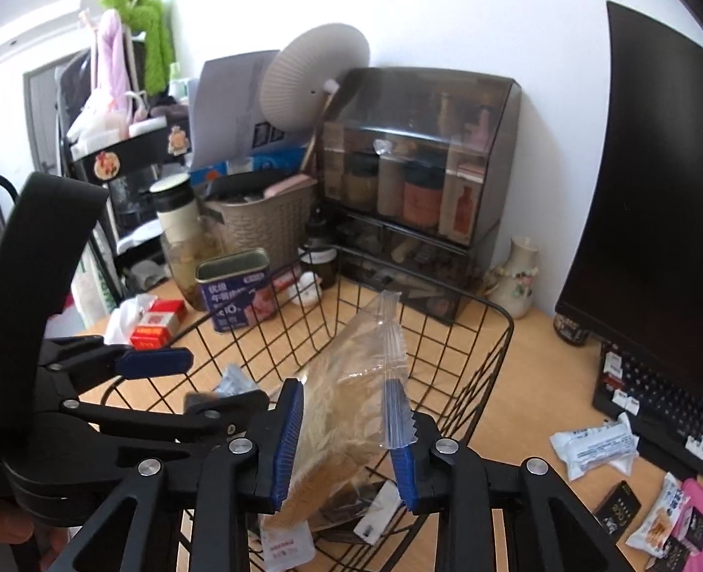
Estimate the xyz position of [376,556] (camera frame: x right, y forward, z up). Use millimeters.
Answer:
(23, 171, -210)

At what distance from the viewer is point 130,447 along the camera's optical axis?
0.07 m

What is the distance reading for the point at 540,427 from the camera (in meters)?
0.26

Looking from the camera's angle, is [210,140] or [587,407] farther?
[210,140]

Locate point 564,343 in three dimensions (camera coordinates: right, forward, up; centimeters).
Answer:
(31.4, 36.5, -7.7)

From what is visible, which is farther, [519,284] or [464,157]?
[519,284]

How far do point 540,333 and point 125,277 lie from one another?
2.645ft

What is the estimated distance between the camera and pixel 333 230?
1.417 ft

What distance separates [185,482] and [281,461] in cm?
2.8

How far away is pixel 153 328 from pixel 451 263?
39.5 centimetres

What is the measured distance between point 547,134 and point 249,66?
1.297 feet

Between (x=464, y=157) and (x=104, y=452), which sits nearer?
(x=104, y=452)

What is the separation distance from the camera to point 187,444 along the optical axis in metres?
0.09

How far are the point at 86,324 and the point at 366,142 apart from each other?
55.7 centimetres

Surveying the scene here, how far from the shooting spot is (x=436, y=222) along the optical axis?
1.129 ft

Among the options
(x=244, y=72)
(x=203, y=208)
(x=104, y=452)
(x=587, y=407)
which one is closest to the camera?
(x=104, y=452)

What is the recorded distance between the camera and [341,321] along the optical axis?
40.4cm

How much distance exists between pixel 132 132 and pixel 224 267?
0.29 metres

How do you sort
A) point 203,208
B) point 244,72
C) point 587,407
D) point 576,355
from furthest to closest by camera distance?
1. point 203,208
2. point 576,355
3. point 244,72
4. point 587,407

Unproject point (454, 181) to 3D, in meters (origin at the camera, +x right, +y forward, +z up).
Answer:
(0.111, 0.305, 0.113)

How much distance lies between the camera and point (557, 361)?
0.34 meters

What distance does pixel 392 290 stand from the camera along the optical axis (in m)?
0.43

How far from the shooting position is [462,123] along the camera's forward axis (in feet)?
0.96
